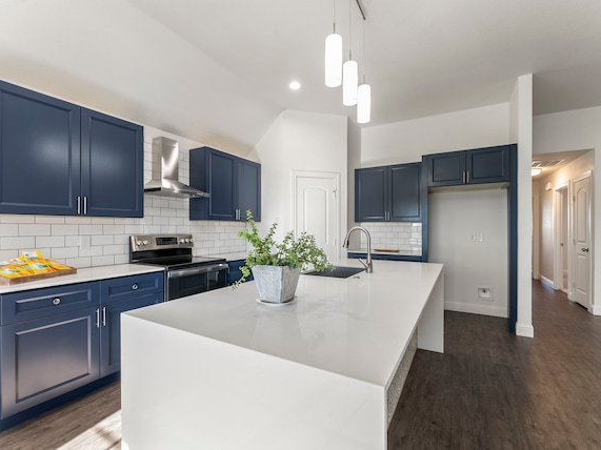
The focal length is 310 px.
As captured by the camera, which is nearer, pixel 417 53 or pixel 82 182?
pixel 82 182

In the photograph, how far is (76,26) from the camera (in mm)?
2319

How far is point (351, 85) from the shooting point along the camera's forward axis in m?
1.91

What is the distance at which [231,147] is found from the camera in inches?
181

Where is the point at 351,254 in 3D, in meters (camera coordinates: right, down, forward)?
(0.76, 0.45, 4.62)

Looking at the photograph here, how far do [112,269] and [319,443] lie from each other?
2582mm

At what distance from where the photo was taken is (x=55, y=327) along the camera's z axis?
206 centimetres

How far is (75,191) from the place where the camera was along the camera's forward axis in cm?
244

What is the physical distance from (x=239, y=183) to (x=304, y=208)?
1.02 m

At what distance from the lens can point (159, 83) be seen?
10.2 feet

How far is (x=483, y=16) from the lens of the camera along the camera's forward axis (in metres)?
2.55

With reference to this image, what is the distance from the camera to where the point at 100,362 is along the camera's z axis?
2325mm

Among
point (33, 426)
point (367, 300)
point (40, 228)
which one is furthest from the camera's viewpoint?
point (40, 228)

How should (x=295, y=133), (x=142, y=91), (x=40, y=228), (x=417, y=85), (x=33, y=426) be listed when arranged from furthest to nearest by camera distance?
(x=295, y=133) > (x=417, y=85) > (x=142, y=91) > (x=40, y=228) > (x=33, y=426)

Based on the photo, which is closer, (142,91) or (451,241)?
(142,91)

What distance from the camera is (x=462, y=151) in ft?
13.2

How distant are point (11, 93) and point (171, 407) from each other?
7.78 ft

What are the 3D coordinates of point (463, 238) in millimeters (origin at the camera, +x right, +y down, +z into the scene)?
(2412, 195, 4572)

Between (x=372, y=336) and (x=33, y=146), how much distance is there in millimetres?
2624

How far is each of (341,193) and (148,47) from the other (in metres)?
2.99

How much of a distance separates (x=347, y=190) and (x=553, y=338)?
10.1 ft

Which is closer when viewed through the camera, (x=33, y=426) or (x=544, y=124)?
(x=33, y=426)

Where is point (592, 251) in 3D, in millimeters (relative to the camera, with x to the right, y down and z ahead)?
(4189, 386, 4458)
